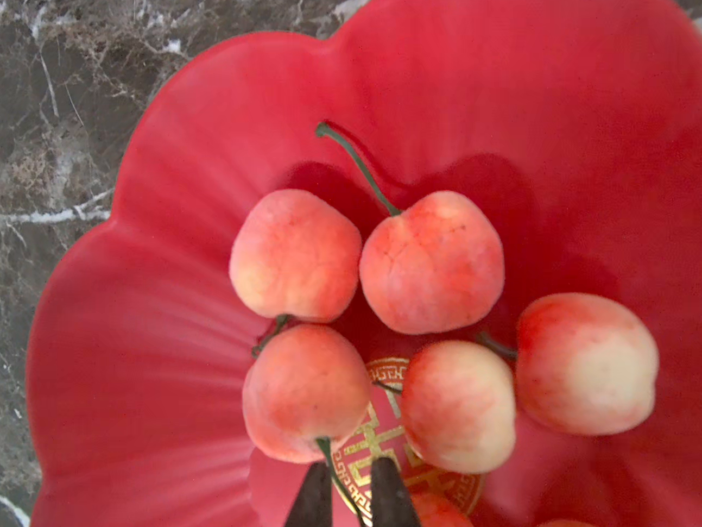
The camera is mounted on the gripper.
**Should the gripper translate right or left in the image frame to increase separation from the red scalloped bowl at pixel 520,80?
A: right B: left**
B

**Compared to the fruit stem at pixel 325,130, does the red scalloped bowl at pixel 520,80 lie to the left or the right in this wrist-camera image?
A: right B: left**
A

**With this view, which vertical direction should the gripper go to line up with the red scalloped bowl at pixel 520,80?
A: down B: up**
B

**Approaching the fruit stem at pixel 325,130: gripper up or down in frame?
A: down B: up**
B

